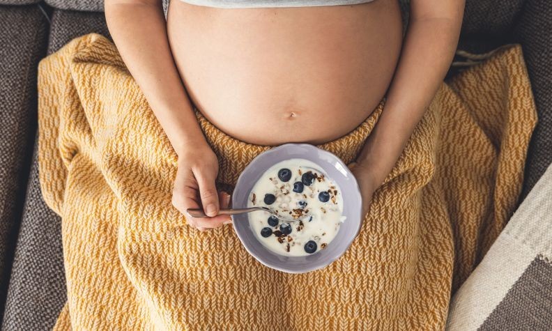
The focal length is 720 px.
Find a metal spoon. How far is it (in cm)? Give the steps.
Position in the image: (243, 210)
Edges: (186, 210), (309, 214)
Span in the image = sqrt((309 - 186)**2 + (214 - 210)**2) = 123 px
Physical span ~ 15.0 cm
Depth = focal length * physical span / span in the image = 720 * 15.0 / 123 = 87.8 cm
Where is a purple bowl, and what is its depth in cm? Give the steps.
Position in the image: (331, 171)
Edges: (263, 153), (334, 259)
Span in the image = sqrt((334 - 263)**2 + (259 - 153)**2) = 128 px
Physical span ~ 16.0 cm
Depth = focal length * physical span / span in the image = 720 * 16.0 / 128 = 90.0 cm
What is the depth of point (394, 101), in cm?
98.5
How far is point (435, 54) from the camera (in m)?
0.986
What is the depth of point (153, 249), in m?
0.951
